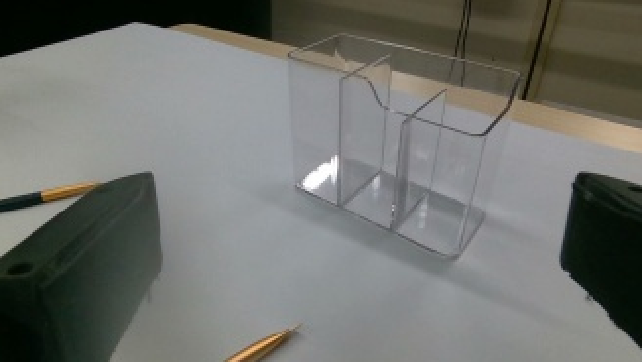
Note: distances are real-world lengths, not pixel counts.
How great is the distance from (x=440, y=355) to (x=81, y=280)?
0.608ft

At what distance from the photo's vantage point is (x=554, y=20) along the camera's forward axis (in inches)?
50.98

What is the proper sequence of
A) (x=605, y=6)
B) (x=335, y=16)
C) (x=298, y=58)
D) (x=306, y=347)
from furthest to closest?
(x=335, y=16) → (x=605, y=6) → (x=298, y=58) → (x=306, y=347)

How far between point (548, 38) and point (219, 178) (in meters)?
1.356

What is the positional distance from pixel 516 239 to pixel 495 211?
28 millimetres

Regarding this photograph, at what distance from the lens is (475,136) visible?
0.685 feet

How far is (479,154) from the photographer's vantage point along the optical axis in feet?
0.698

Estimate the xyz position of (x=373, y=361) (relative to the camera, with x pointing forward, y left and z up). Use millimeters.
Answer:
(206, -25, -85)

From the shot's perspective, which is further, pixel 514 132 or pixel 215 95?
pixel 215 95

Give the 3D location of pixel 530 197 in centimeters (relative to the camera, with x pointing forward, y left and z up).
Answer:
(30.7, -15.1, -1.2)

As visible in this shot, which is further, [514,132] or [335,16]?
[335,16]

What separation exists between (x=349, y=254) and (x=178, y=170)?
6.31 inches

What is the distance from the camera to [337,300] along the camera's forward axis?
235 mm

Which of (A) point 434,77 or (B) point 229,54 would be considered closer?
(A) point 434,77

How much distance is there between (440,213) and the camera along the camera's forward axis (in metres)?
0.245

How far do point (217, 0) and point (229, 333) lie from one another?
4.570ft

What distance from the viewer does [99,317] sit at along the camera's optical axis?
0.223ft

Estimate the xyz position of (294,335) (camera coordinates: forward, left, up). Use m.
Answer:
(0.218, 0.013, -0.077)

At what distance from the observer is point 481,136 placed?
208mm

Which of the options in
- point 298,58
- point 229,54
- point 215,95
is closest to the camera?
point 298,58

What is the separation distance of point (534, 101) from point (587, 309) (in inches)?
55.27

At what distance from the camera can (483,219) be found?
0.943ft

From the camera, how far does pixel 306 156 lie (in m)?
0.296
